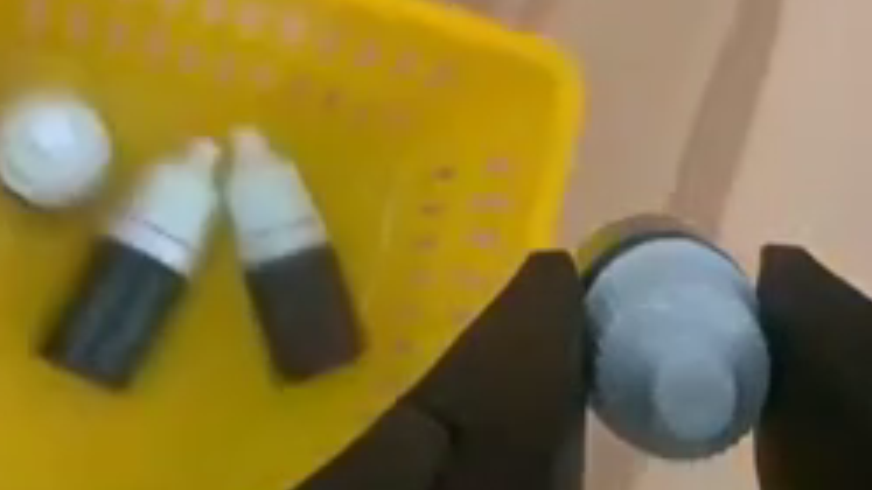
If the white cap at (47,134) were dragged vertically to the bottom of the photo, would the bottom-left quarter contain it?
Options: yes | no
yes
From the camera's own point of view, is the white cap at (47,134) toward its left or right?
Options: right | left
left
